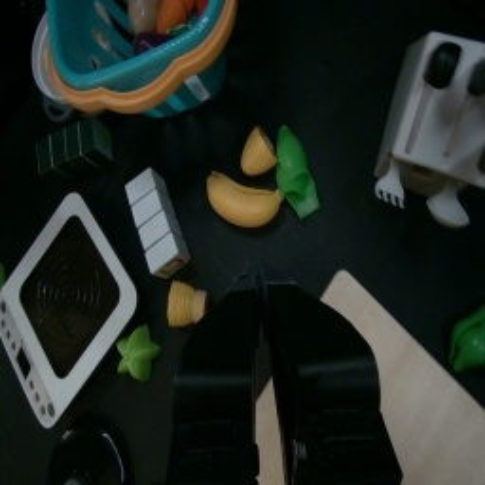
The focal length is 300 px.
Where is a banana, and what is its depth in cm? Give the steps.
Pixel: (241, 205)
Endpoints: (207, 192), (276, 213)
Apparent span = sqrt((276 - 207)^2 + (213 - 192)^2) = 72 px
Real span: about 8.0 cm
Depth = focal length * real span / apparent span = 300 * 8.0 / 72 = 33.3 cm
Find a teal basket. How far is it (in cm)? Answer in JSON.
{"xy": [89, 40], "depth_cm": 35.9}
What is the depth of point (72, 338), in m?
0.35
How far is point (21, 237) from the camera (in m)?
0.43
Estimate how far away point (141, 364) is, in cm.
33.4
